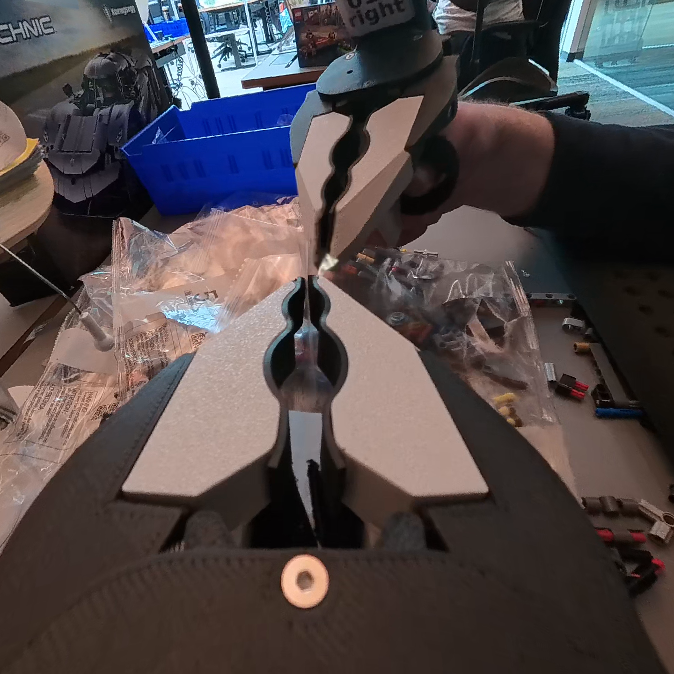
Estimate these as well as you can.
(1) Depth reading at the Lego box at (x=18, y=36)?
Solution: 0.339 m
(2) How much distance lies between the Lego box at (x=18, y=36) and the blue bin at (x=209, y=160), point to point?
Solution: 0.212 m
(3) How far does the camera sit from the blue bin at (x=209, y=160)?
Solution: 0.467 m
